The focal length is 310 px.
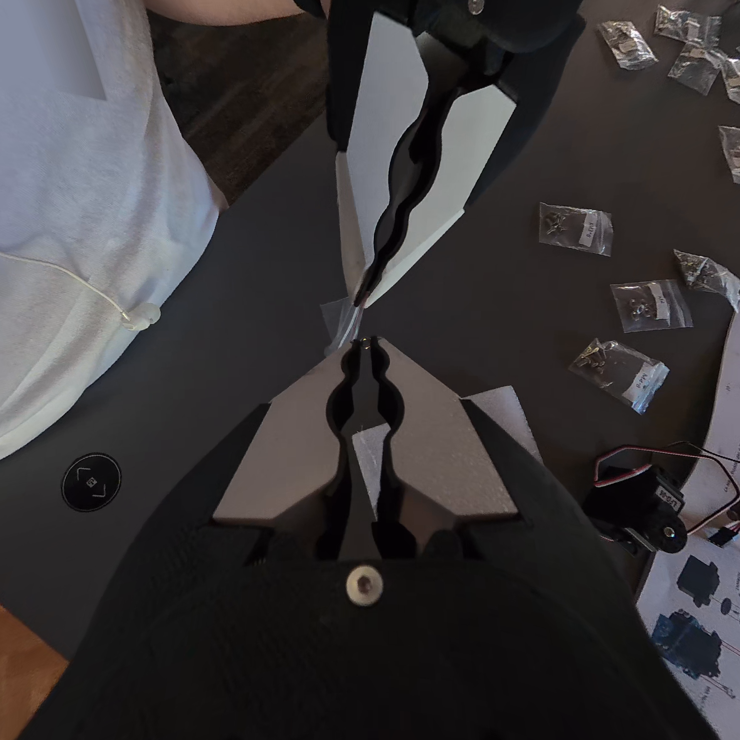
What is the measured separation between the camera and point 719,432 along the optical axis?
8.67 inches

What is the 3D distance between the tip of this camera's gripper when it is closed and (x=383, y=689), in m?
0.12

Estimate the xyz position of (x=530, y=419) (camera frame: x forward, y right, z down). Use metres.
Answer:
(0.224, 0.116, 0.035)

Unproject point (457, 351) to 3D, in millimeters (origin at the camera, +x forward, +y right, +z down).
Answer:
(231, 65, -14)

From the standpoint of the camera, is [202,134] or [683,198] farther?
[202,134]

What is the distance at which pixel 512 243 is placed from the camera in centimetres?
25.3

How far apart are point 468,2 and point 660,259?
0.863 feet

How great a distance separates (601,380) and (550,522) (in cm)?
21.6

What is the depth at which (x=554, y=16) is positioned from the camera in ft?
0.36

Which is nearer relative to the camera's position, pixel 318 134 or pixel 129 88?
pixel 129 88

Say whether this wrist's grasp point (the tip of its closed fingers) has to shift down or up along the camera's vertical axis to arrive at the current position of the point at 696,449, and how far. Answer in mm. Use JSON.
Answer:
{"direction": "down", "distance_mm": 71}

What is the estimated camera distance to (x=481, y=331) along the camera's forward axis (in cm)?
23.5

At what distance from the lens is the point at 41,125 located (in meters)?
0.13

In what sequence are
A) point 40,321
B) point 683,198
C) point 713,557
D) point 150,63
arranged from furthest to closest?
point 683,198 > point 713,557 > point 150,63 > point 40,321

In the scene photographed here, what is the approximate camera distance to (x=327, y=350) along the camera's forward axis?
22.3 cm

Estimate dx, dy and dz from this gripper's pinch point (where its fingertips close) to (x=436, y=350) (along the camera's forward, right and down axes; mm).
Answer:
(77, 51, -1)

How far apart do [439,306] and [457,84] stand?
13.0cm

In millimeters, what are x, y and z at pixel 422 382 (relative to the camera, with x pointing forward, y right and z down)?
(105, 18, 4)

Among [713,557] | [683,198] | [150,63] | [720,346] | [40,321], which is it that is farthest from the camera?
[683,198]

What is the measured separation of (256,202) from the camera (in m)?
0.24

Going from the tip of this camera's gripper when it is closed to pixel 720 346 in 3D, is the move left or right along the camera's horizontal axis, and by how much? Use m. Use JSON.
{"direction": "right", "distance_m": 0.279}

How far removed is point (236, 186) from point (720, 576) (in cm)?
178.5

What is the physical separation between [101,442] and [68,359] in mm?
60

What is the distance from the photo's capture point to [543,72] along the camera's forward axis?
0.391ft

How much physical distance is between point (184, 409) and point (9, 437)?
90 millimetres

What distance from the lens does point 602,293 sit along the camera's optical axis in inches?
9.79

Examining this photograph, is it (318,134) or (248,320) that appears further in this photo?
(318,134)
